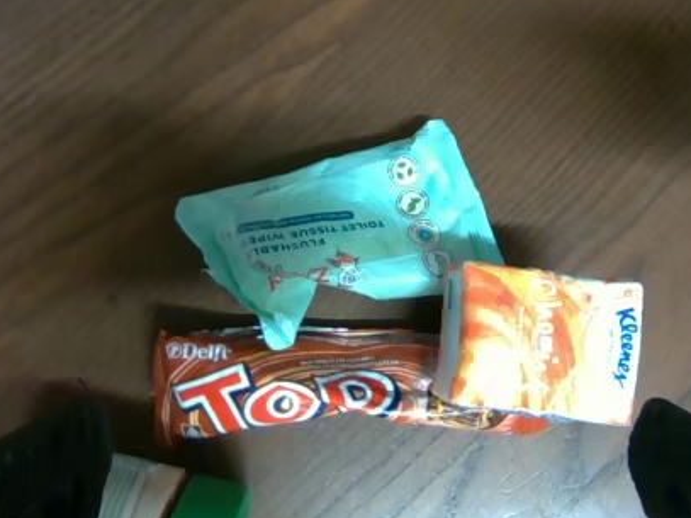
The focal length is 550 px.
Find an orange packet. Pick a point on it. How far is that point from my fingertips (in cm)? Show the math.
Where the fingertips would meet: at (360, 430), depth ≈ 9.5 cm
Orange packet: at (540, 326), depth ≈ 19.7 cm
Ahead = object depth - fingertip depth = 19.7 - 9.5 = 10.2 cm
Right of the fingertips ≈ 6.4 cm
Down from the fingertips ≈ -0.1 cm
Distance = √(ahead² + right² + down²) = √(10.2² + 6.4² + (-0.1)²) = 12.0 cm
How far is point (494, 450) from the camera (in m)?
0.247
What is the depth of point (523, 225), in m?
0.266
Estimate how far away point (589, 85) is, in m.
0.281
